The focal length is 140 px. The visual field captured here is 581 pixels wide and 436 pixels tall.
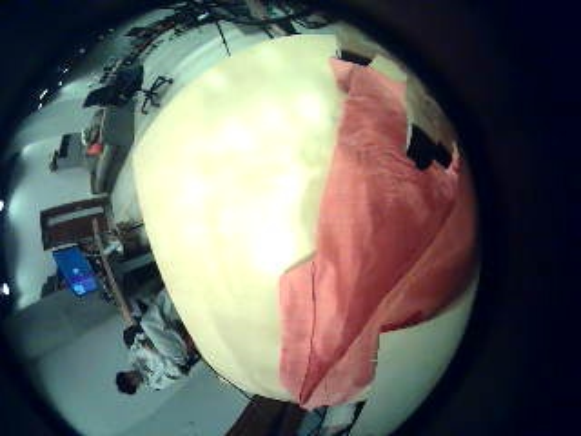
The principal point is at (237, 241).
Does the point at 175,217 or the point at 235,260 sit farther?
the point at 175,217

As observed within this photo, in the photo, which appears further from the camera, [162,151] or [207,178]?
[162,151]

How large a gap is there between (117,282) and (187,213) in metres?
0.917

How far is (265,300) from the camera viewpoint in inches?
6.42

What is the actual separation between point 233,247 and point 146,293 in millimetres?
2119

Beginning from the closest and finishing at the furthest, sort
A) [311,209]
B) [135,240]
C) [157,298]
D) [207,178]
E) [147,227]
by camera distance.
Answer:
[311,209], [207,178], [147,227], [157,298], [135,240]

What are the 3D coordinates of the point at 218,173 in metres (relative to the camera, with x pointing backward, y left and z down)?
(-0.150, 0.022, -0.081)

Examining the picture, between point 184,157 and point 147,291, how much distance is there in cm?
212.3

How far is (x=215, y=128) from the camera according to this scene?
0.135 m

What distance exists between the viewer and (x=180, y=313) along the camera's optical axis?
0.304 metres

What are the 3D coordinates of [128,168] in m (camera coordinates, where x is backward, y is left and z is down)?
(-1.877, 2.034, -1.372)

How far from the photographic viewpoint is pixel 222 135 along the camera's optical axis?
0.440 feet

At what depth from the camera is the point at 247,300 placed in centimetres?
17.8

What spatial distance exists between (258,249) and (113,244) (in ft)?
3.126

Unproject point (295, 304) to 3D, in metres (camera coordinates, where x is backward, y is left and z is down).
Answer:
(-0.125, -0.058, 0.064)

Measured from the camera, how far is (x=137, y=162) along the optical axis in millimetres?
250

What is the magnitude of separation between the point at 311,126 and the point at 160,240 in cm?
29.8

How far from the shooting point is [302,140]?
98mm

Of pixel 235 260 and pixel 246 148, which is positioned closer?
pixel 246 148

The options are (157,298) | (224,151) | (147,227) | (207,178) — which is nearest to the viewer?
(224,151)

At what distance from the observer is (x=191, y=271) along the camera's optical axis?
0.226m

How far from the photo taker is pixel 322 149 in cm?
9.2

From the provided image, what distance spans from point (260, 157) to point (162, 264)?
28.1 cm
